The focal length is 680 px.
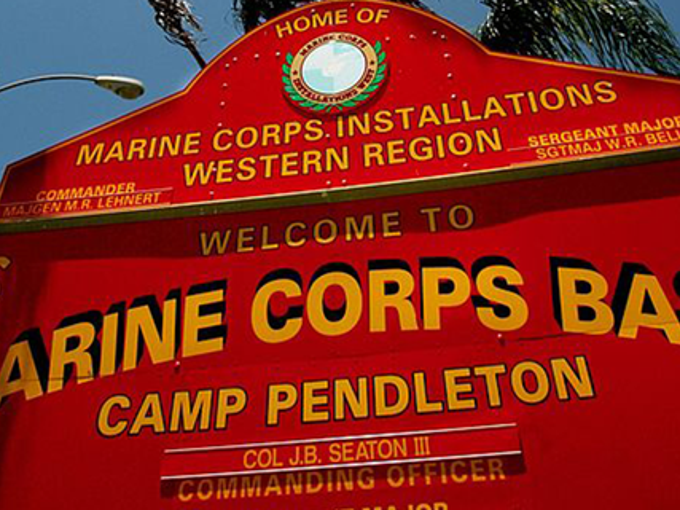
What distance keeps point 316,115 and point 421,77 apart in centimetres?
96

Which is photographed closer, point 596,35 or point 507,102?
point 507,102

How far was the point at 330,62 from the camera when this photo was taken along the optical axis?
6097 mm

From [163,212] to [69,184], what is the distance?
118 centimetres

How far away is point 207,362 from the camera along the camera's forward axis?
4.51m

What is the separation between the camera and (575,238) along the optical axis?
14.8 feet

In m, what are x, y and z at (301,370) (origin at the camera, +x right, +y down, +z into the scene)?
(-0.25, 0.74, 4.38)

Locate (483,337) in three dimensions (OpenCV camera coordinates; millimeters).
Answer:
(903, 517, 4296)

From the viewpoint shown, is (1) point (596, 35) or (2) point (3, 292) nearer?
(2) point (3, 292)

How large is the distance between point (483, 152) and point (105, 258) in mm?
2972

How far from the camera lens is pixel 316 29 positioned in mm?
6312

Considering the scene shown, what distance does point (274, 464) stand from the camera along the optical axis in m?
4.01

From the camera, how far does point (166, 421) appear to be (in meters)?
4.31

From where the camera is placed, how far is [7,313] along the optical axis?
191 inches

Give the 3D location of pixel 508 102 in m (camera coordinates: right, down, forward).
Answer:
(1.36, -1.23, 5.51)

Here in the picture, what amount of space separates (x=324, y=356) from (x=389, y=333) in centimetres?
45

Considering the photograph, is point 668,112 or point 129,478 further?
point 668,112

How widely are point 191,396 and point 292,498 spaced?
98cm

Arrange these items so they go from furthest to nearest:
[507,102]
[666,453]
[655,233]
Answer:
[507,102] → [655,233] → [666,453]

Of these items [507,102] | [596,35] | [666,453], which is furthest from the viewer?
[596,35]

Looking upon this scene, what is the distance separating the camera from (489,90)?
5645 mm

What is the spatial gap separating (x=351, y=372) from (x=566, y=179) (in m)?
2.01

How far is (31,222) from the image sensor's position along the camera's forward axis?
203 inches
